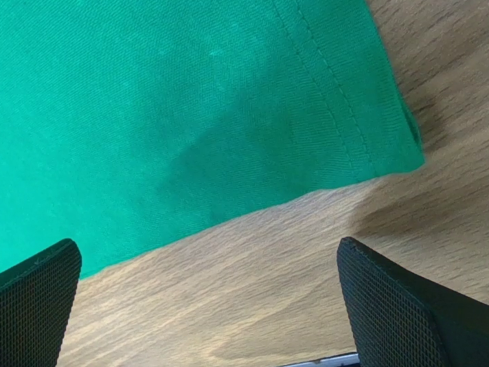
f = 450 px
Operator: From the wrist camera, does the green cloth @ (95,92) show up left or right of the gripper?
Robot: left
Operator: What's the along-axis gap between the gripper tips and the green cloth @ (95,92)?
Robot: 2 in
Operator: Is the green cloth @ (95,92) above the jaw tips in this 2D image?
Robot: yes
